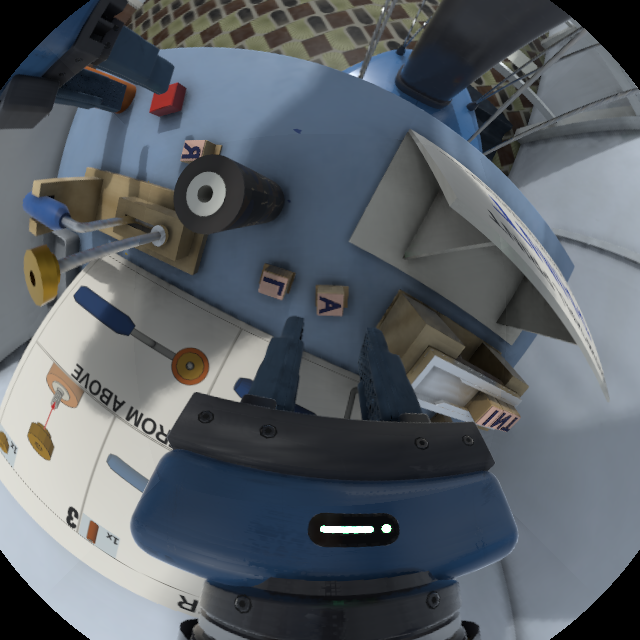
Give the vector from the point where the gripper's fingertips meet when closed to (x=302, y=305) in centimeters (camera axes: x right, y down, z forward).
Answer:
(-2.4, -2.7, 7.0)

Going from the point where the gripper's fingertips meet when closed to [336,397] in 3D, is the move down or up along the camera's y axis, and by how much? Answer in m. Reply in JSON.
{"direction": "down", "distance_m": 0.063}

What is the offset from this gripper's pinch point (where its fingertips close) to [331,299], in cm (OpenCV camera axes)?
(0.2, -3.0, 4.0)

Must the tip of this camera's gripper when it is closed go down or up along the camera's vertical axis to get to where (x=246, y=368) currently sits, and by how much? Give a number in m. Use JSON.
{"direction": "down", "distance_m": 0.031}

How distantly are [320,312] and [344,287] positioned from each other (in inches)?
1.32

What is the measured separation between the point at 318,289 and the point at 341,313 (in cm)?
2.8

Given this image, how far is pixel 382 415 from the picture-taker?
8.3cm

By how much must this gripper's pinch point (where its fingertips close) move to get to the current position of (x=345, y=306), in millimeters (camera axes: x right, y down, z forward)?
(16, -26, 64)

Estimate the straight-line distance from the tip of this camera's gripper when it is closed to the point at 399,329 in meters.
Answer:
0.064

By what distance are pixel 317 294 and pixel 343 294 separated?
21 millimetres

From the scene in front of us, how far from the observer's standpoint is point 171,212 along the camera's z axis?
167 millimetres

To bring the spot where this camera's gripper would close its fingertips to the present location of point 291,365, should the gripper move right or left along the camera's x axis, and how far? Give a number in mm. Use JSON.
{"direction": "left", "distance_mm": 20}

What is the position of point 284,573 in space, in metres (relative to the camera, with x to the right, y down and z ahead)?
(-0.006, 0.045, 0.024)

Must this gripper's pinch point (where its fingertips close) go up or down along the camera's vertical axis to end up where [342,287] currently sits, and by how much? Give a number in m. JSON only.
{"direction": "up", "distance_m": 0.042}

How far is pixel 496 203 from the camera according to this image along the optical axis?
96mm

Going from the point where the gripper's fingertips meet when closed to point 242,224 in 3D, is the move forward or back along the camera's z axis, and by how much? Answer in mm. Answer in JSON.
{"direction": "back", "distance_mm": 32}

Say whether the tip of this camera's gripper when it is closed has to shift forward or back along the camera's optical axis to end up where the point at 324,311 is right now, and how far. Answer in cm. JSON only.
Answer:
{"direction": "forward", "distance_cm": 4.3}

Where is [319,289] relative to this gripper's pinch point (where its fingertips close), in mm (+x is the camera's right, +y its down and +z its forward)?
(-8, -39, 47)

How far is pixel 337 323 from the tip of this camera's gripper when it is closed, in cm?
7.7

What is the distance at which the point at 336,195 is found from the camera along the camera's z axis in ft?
0.586
